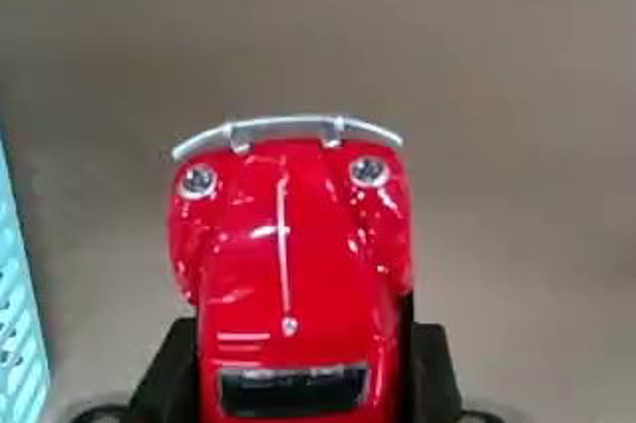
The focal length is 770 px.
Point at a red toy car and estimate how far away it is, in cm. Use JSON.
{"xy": [291, 213], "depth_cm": 13.9}
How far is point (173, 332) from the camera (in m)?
0.14
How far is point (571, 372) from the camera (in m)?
0.54
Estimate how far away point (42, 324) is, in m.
0.52
